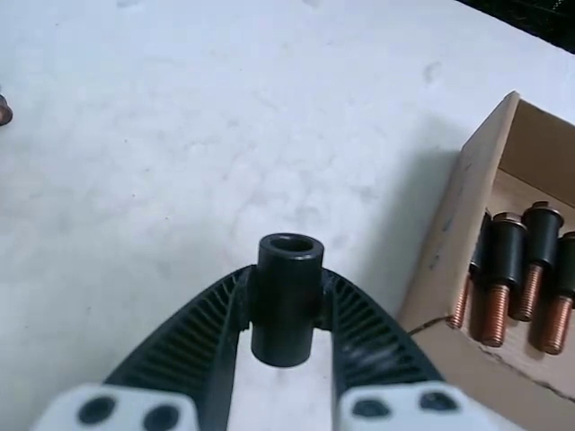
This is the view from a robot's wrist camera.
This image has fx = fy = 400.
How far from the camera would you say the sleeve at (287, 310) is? roughly 12.1cm
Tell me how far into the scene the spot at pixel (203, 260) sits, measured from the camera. roughly 19.1cm
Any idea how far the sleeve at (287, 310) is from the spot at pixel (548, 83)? roughly 32.2cm
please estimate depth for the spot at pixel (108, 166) roughly 20.7cm
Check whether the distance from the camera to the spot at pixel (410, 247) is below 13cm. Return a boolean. false
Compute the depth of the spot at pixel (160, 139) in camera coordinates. roughly 22.3cm
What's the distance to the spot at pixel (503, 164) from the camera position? roughly 25.8cm
